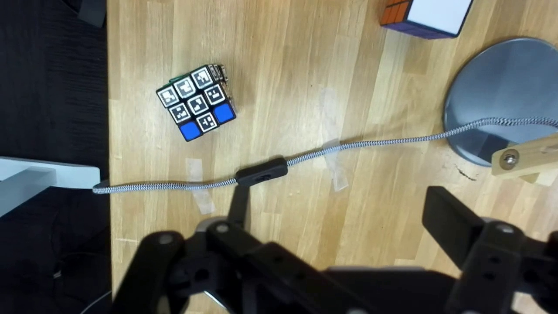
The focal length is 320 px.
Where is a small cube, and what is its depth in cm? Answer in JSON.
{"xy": [427, 18], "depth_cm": 27.8}
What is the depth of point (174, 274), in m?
0.096
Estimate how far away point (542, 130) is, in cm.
37.2
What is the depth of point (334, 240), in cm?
41.1
